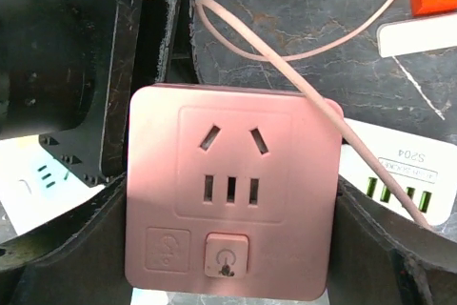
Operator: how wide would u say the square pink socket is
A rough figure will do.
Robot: I'd put it at 2 inches.
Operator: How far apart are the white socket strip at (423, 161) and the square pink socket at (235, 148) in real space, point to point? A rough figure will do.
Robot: ~6 inches
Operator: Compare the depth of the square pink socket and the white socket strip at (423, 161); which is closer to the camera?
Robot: The square pink socket, by the look of it.
